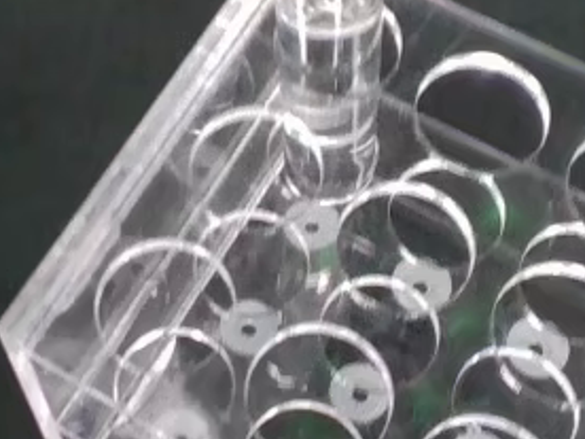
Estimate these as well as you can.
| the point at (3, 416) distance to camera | 242 mm. |
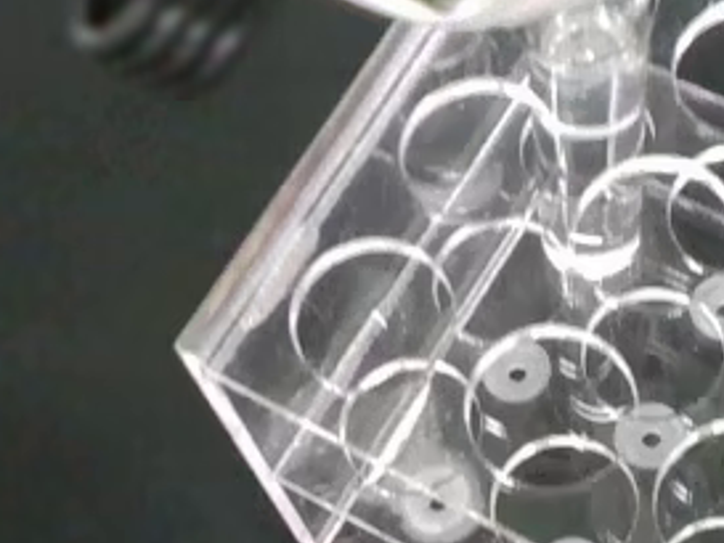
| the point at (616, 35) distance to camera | 209 mm. |
